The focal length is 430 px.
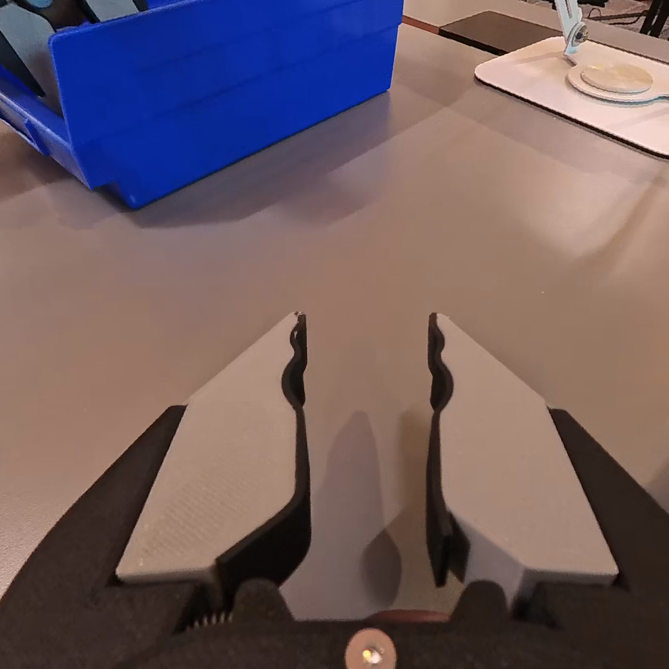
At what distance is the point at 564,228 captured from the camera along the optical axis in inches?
10.88

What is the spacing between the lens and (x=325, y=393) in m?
0.207

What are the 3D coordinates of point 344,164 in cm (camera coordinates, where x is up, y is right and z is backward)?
(12.9, 1.0, -34.0)

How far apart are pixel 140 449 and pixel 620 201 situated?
33.5 centimetres

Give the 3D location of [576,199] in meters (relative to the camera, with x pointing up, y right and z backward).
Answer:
(0.094, 0.171, -0.296)

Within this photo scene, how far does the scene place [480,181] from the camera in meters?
0.315

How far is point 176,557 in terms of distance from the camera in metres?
0.064

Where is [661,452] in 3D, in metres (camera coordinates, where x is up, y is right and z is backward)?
(-0.051, 0.143, -0.175)

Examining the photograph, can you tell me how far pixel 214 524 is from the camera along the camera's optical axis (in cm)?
6.9

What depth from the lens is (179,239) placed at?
0.951 ft

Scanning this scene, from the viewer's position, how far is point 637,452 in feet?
0.577

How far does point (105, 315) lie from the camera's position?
0.249 meters

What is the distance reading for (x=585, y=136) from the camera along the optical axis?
352 millimetres
